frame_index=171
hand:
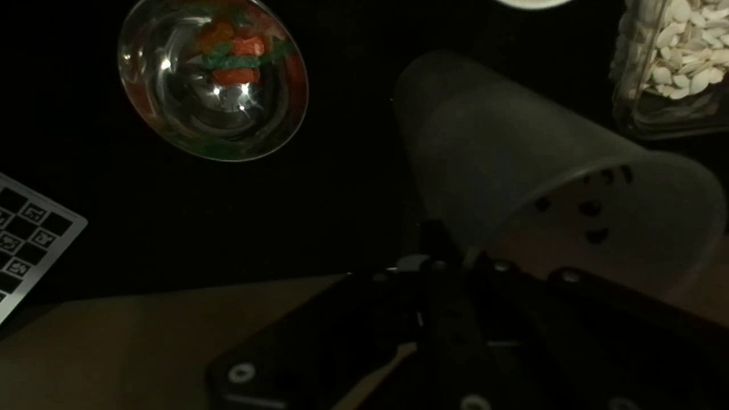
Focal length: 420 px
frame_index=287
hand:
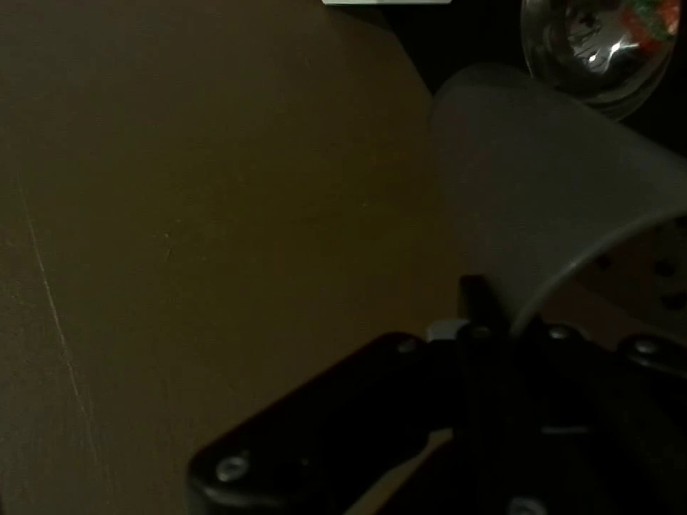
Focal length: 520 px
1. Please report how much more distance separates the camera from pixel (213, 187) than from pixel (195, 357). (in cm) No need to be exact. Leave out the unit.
7
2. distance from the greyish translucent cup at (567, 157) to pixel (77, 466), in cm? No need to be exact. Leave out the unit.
40
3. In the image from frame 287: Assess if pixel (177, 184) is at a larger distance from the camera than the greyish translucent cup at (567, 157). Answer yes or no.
yes
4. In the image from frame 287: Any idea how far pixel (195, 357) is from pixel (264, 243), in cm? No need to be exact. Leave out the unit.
12
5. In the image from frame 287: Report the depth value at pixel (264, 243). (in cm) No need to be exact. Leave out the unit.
50
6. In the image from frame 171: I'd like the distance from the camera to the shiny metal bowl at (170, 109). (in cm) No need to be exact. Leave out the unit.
29
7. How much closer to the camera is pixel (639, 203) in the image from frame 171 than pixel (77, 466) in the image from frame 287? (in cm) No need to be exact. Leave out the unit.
23
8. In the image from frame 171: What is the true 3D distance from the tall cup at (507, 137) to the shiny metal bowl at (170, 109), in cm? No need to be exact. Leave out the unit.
24
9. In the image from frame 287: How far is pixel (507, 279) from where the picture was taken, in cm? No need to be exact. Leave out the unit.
14
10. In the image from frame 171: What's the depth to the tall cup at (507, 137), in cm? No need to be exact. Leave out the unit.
14
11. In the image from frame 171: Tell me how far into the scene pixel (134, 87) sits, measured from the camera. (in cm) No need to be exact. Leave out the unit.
28
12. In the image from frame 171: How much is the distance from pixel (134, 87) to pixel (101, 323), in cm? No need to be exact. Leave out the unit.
31
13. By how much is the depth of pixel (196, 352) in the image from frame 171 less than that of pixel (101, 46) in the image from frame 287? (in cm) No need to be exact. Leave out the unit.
13
